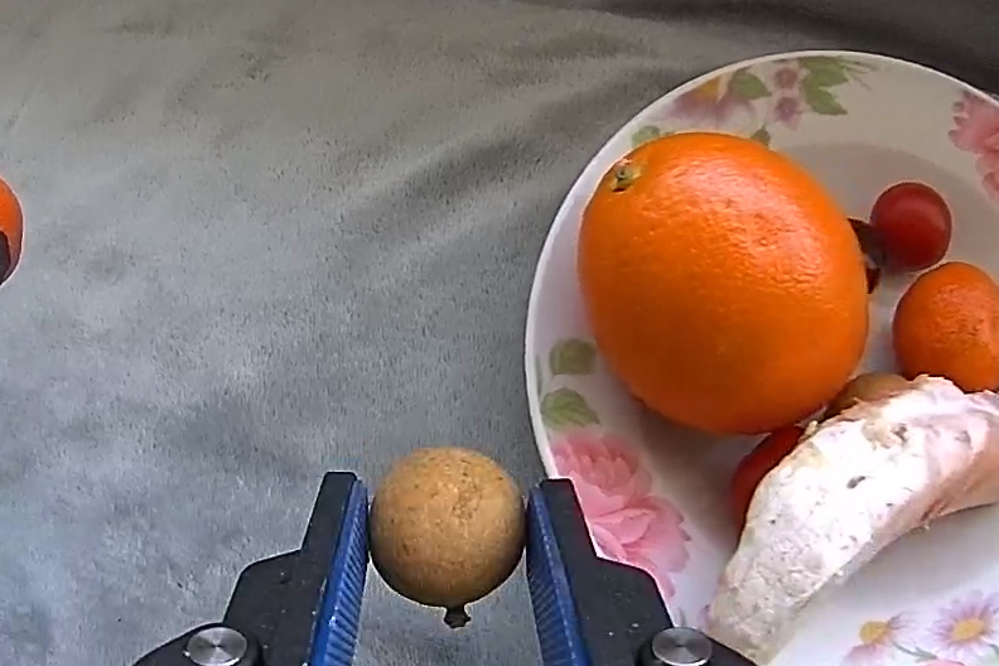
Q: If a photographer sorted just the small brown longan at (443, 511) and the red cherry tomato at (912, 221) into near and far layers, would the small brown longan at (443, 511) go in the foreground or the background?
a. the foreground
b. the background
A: a. the foreground
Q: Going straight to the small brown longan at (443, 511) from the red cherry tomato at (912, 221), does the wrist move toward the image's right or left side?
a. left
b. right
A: a. left
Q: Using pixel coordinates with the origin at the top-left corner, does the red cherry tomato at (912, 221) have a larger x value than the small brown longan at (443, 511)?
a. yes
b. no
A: a. yes
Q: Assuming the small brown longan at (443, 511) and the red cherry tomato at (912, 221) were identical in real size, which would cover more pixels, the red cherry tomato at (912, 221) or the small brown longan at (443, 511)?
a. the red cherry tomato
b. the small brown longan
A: b. the small brown longan
